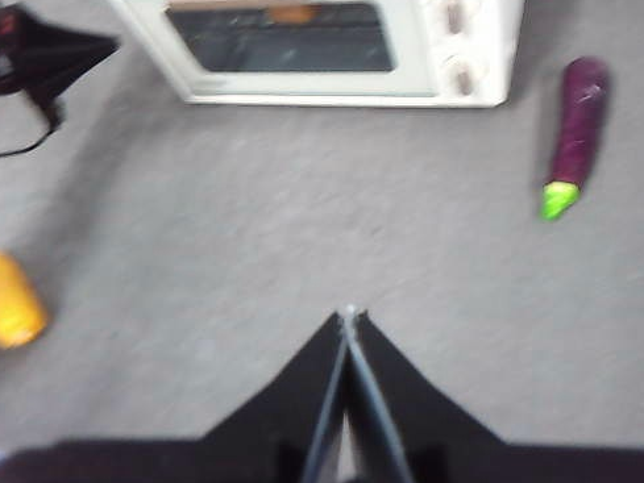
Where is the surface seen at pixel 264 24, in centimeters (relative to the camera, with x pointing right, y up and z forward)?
(-5.5, 20.6, 55.6)

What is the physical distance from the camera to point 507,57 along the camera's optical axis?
543 mm

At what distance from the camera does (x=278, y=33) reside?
0.563 m

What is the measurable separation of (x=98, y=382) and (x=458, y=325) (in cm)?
34.2

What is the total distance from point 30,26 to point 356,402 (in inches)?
21.72

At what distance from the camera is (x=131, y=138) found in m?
0.732

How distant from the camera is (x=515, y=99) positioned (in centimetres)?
59.4

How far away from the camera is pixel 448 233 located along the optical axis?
21.46 inches

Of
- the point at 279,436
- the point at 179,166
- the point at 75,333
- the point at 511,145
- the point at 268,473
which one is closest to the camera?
the point at 268,473

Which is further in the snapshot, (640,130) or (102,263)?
(102,263)

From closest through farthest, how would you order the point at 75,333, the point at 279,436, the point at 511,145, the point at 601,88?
the point at 279,436 < the point at 601,88 < the point at 511,145 < the point at 75,333

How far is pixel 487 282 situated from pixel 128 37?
2.009 ft

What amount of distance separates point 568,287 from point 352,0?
0.991 ft

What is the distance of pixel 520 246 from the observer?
0.518 metres

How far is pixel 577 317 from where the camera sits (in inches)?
18.71

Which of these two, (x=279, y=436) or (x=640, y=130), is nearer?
(x=279, y=436)

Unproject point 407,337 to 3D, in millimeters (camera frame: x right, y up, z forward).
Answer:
(74, -83, 511)

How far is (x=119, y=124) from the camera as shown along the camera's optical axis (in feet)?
2.460

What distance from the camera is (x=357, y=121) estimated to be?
64.1 cm

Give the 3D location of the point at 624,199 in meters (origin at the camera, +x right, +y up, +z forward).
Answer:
(0.266, 0.037, 0.509)

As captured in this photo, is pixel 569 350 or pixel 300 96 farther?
pixel 300 96

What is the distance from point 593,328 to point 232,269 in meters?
0.334

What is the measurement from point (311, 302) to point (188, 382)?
131mm
